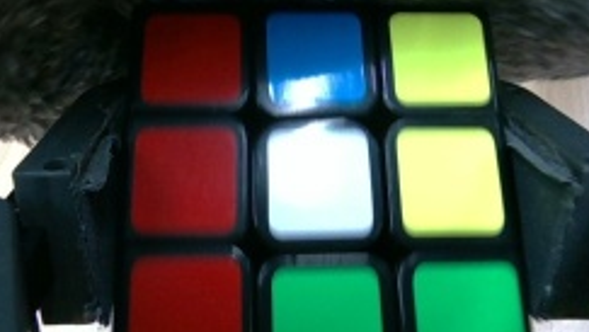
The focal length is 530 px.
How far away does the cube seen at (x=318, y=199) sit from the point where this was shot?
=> 7.8 centimeters from the camera.
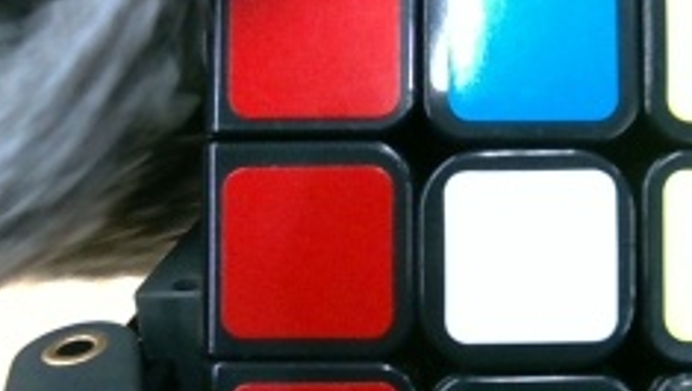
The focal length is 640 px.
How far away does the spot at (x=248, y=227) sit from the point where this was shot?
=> 7.2 centimeters from the camera.
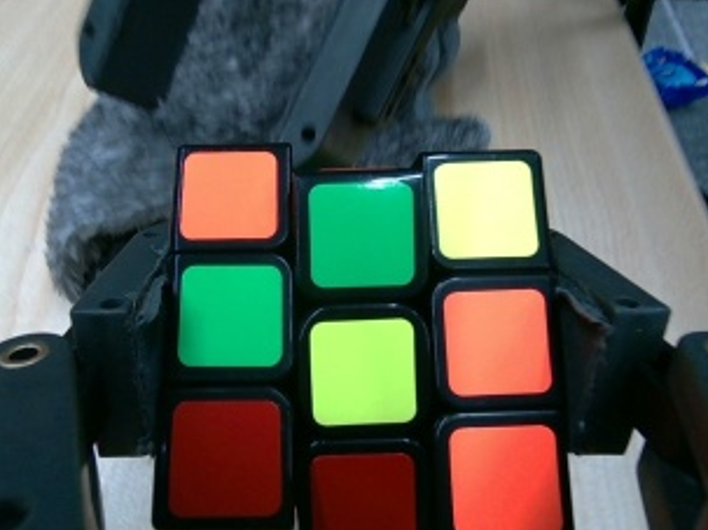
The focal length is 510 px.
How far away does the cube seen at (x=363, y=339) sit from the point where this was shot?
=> 6.8 centimeters from the camera.
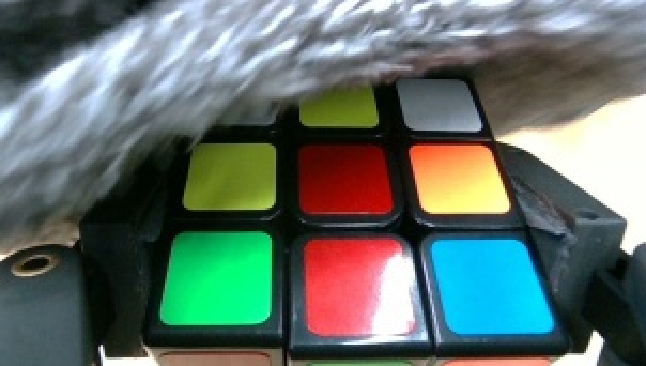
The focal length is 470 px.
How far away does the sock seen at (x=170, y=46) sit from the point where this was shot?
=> 7.5 centimeters from the camera.
